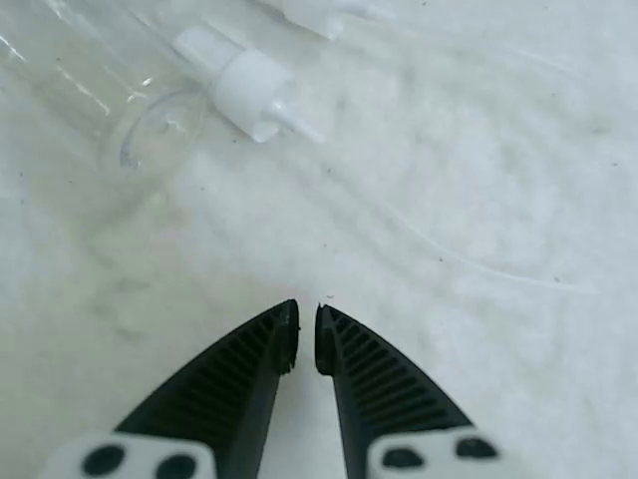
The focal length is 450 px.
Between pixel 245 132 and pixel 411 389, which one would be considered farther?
pixel 245 132

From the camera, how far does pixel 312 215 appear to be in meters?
0.147

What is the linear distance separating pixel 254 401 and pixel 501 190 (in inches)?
4.02

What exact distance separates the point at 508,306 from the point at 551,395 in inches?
1.13

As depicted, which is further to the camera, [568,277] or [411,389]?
[568,277]

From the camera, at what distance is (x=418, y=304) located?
0.141 meters

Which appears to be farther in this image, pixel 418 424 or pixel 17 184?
pixel 17 184

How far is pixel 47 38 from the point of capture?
15.6cm

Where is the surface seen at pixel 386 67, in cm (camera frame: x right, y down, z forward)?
(1.9, -5.9, 15.3)

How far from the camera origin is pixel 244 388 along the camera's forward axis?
0.094 m

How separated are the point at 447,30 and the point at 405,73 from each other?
21 millimetres

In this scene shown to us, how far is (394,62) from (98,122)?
4.01 inches

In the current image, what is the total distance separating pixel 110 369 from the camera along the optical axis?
0.462 ft

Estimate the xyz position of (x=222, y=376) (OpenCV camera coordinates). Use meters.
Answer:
(-0.023, 0.030, 0.097)

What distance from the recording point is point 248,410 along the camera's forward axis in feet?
0.291

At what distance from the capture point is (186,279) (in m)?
0.145

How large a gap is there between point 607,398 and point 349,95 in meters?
0.125

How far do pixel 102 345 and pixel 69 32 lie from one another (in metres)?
0.108

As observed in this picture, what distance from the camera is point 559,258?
5.60 inches

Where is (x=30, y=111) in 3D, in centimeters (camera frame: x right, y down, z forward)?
(-10.2, -4.4, 15.4)

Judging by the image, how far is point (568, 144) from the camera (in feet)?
0.485
